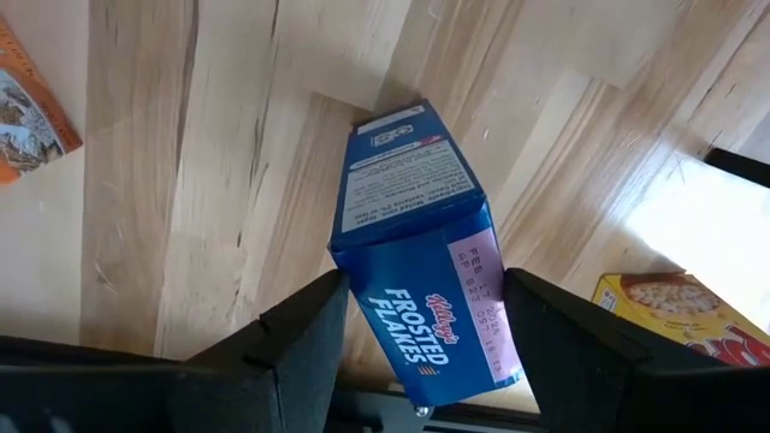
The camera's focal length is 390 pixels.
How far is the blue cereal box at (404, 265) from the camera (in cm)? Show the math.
Physical size ~ 3.8 cm
Edges: (352, 286), (493, 231)
Apparent size = sqrt((493 - 352)**2 + (286 - 231)**2) = 151 px
Distance = focal length * physical size / apparent size = 390 * 3.8 / 151 = 9.8 cm
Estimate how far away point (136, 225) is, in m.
0.219
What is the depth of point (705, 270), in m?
0.283
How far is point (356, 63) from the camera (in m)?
0.193
